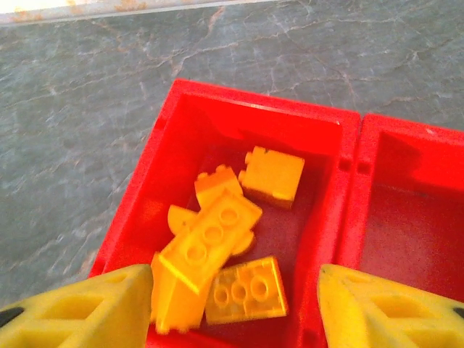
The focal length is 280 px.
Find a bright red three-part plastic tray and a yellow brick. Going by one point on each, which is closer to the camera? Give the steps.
Bright red three-part plastic tray: pixel (379, 202), depth ≈ 21.7 cm
Yellow brick: pixel (247, 290), depth ≈ 18.2 cm
Depths: 18.2 < 21.7
Closer to the camera: yellow brick
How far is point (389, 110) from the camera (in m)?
0.246
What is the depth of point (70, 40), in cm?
32.5
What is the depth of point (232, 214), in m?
0.185
